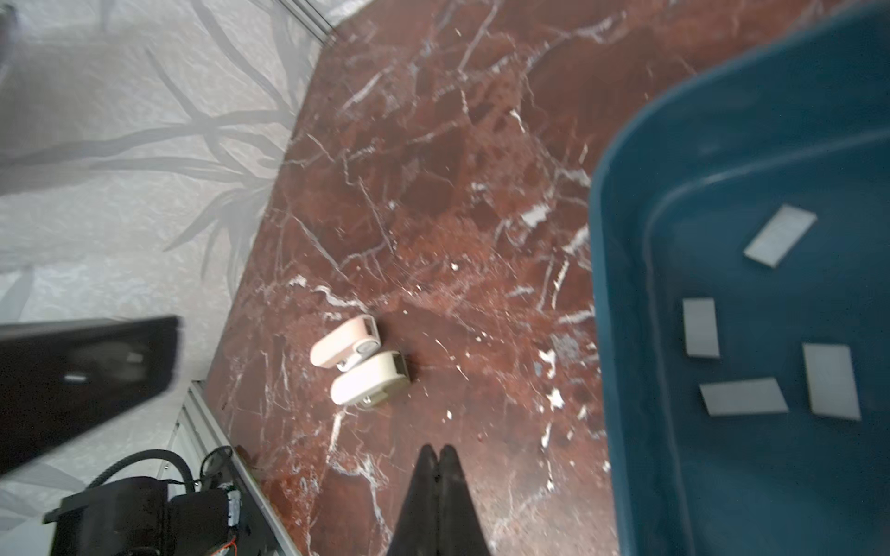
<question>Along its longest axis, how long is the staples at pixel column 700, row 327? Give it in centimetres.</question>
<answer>2.8</answer>
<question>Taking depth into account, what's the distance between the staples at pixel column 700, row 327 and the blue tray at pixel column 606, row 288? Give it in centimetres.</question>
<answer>6.7</answer>
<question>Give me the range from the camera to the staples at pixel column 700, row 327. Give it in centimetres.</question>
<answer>15.8</answer>
